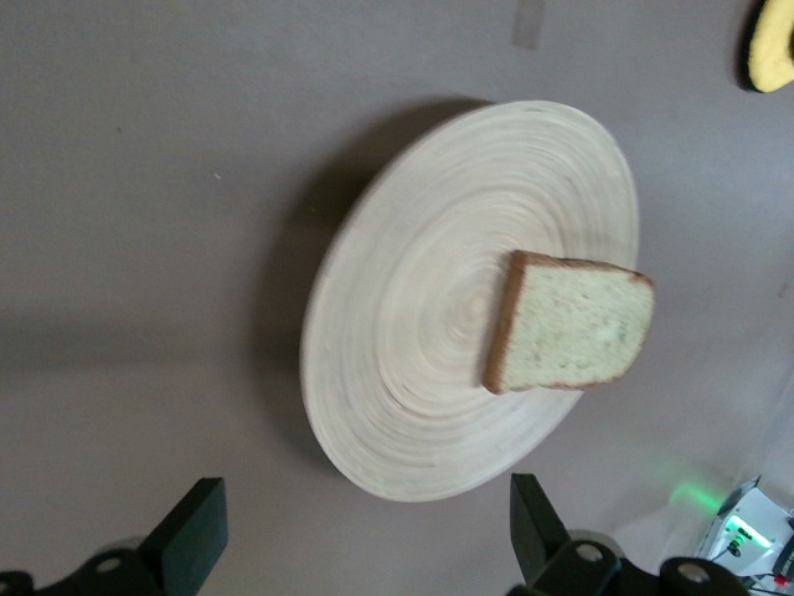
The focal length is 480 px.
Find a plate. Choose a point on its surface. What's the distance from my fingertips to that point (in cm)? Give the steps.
Where the fingertips would meet: at (370, 485), depth ≈ 16.4 cm
Plate: at (410, 373), depth ≈ 35.3 cm
Forward = object depth - fingertip depth = 35.3 - 16.4 = 18.9 cm
Right of the fingertips ≈ 1.7 cm
Down from the fingertips ≈ -1.1 cm
Total distance = √(forward² + right² + down²) = √(18.9² + 1.7² + (-1.1)²) = 19.0 cm
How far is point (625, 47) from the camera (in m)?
0.364
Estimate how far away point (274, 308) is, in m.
0.292
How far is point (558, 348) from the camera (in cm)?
39.6
